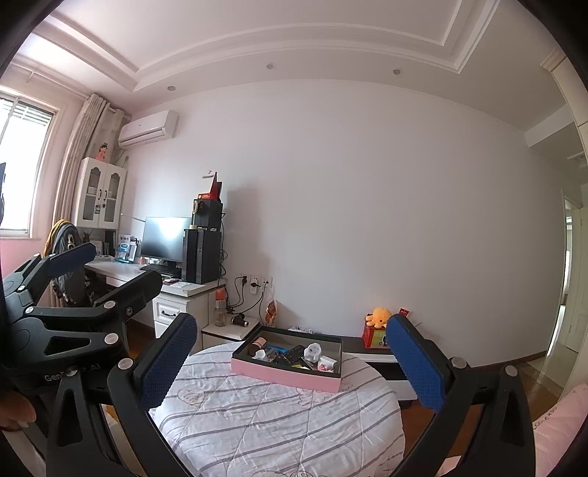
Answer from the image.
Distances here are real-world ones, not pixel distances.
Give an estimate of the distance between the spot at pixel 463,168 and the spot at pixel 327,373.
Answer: ~197 centimetres.
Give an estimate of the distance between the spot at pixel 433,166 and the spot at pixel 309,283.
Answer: ~139 centimetres.
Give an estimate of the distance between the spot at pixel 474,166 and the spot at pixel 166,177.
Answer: ~287 centimetres.
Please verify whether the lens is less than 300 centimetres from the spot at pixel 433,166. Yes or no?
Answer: Yes.
